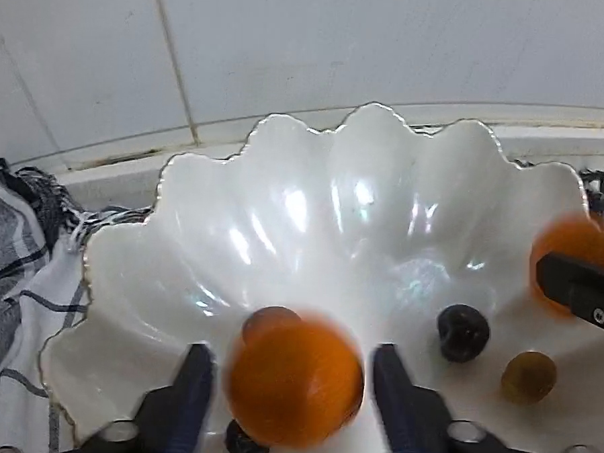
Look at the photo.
How far back from the lens is the white scalloped bowl?
1: 9.8 inches
2: 6.6 inches
-> 1
Planning a pinch grasp on the blurred orange: how wide is it?
1: 0.9 inches
2: 1.5 inches
3: 0.3 inches
4: 0.5 inches
-> 2
how far apart the blurred orange at pixel (295, 382) and the white scalloped bowl at pixel (363, 195)
1: 6.8 inches
2: 4.8 inches
-> 1
Please tell me the depth of the small yellowish fruit as seen from the camera.
1: 3.8 inches
2: 6.5 inches
3: 2.2 inches
-> 2
